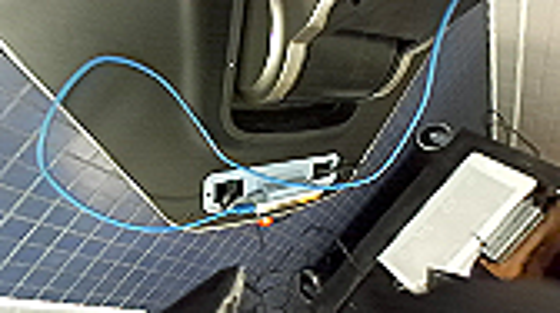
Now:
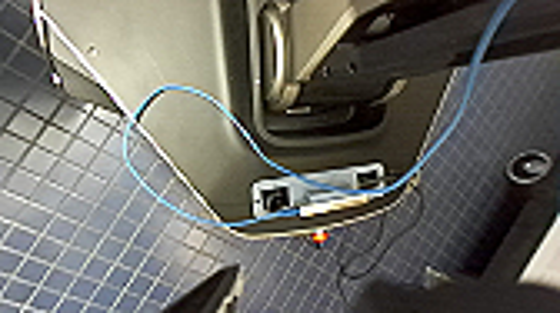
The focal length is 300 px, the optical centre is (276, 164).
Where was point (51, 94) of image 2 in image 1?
out of view
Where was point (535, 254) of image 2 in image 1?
[420, 212]
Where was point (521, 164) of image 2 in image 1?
[428, 134]
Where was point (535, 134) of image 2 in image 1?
[445, 107]
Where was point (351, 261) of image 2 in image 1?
hidden
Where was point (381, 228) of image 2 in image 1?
hidden
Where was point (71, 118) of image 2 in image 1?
out of view
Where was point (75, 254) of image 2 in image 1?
out of view
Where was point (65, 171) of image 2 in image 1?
out of view
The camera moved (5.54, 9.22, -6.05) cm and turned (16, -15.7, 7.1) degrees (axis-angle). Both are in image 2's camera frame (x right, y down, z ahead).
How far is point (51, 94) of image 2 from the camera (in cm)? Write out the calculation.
Same point in image 1: out of view, so can't triangulate
Depth ≈ 58.5 cm
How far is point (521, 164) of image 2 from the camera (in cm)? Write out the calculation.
Same point in image 1: (428, 134)
Lens distortion: small
With the camera's turn undone = (428, 134) rotated by (-16, 15.7, -7.1) degrees = (551, 193)
Parallax in x = 551 - 521 = 30 px
Pixels from centre = 551 - 276 = 275 px
Depth = (focal length · move right - pixels from centre · move ahead) / parallax = (300 · 5.54 - 275 · (-6.05)) / 30 = (1662 - (-1663.75)) / 30 = 3325.75 / 30 = 110.9 cm
